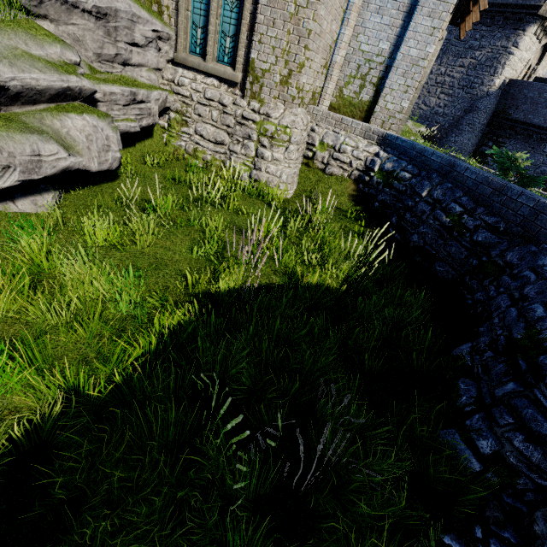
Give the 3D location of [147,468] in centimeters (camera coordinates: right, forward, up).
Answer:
(-109, 237, -169)

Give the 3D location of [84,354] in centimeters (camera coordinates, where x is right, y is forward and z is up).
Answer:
(-231, 333, -98)

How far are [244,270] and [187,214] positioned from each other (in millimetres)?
2631

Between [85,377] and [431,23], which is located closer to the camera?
[85,377]

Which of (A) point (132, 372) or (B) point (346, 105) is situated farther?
(B) point (346, 105)

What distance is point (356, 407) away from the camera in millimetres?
3418

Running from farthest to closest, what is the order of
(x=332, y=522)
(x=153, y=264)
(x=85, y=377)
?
(x=153, y=264) → (x=85, y=377) → (x=332, y=522)

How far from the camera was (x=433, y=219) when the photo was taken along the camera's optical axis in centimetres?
659

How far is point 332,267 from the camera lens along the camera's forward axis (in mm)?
6383

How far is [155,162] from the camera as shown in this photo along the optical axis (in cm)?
833

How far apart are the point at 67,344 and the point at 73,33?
7.30 meters

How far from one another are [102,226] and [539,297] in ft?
24.1

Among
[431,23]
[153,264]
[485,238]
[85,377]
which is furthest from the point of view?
[431,23]

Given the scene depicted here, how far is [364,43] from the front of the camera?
9.12m

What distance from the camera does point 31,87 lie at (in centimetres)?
456

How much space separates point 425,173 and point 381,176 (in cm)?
119

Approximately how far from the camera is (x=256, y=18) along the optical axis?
7250 millimetres

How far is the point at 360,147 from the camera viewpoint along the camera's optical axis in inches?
341

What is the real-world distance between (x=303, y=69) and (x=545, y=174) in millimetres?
25262

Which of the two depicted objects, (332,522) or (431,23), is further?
(431,23)

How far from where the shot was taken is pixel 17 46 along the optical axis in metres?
4.51

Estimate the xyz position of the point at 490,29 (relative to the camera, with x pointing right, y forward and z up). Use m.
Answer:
(17.29, 21.83, 19.47)

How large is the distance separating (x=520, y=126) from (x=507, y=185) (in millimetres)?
25225
